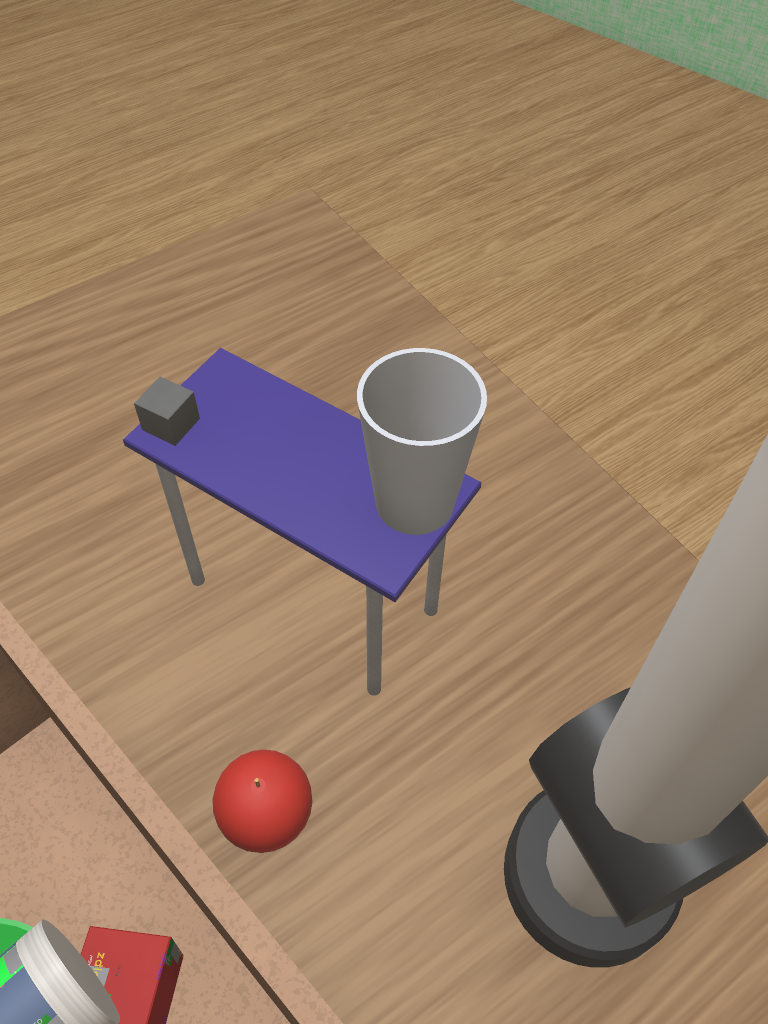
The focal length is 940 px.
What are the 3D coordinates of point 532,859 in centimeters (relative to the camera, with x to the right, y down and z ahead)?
(9.2, 21.6, 58.3)

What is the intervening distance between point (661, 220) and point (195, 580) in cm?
192.4

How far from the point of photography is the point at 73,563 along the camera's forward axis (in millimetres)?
743

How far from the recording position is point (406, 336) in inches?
35.04

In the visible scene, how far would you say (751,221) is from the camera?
2.289 meters

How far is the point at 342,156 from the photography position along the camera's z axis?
2.420m

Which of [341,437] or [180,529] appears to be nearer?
[341,437]

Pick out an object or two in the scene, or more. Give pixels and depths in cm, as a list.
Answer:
- cube [167,410]: 57.6 cm

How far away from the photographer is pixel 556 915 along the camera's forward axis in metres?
0.564

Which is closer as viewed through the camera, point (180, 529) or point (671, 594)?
point (180, 529)

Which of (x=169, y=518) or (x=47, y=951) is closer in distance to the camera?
(x=47, y=951)

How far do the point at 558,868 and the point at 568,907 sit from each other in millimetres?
32

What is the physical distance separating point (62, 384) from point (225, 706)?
35.8cm

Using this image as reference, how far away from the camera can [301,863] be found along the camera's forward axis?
0.614 meters

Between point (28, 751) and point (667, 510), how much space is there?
1.399 metres

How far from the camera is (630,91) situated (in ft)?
8.545

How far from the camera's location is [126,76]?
103.15 inches

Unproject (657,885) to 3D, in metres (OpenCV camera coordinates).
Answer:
(0.126, 0.172, 0.432)
